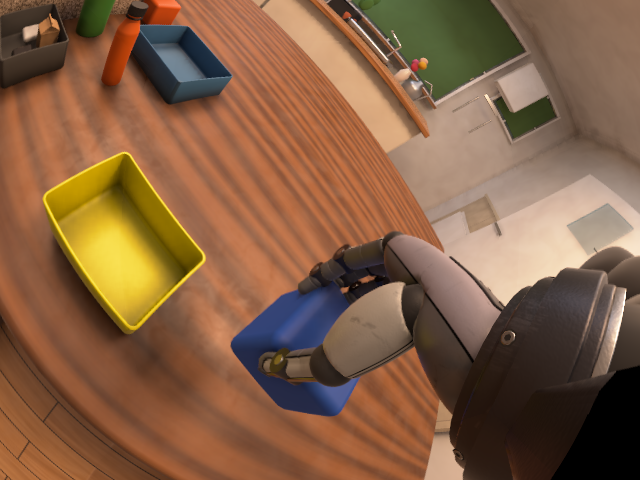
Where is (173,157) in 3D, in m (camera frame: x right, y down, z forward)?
(-0.198, -0.111, 0.290)

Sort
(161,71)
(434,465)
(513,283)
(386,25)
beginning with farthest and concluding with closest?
(386,25), (513,283), (434,465), (161,71)

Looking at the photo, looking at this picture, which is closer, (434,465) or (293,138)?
(293,138)

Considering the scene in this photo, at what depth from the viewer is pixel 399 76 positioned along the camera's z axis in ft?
6.951

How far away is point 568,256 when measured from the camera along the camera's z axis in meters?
1.162

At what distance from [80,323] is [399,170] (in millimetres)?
3818

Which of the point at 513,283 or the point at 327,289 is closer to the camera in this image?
the point at 327,289

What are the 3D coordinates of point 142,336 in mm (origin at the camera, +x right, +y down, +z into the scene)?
(-172, 94, 191)

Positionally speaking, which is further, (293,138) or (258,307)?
(293,138)

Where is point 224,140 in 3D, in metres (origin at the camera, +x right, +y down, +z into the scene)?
(-0.156, -0.163, 0.373)

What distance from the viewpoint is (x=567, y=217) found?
1367 millimetres

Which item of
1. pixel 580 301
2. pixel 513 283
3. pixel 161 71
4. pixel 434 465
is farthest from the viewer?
pixel 513 283

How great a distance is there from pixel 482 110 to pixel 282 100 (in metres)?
3.323

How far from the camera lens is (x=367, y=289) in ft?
0.553

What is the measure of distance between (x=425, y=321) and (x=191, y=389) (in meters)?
0.248

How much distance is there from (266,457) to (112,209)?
1.086ft

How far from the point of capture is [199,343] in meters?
0.233

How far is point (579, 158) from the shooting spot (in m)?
1.759

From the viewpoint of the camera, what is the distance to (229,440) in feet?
0.661

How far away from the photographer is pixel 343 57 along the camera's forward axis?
1581 millimetres

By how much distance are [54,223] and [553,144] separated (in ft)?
14.247

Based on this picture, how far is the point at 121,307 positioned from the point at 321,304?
195 mm

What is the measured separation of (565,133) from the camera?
2128 millimetres
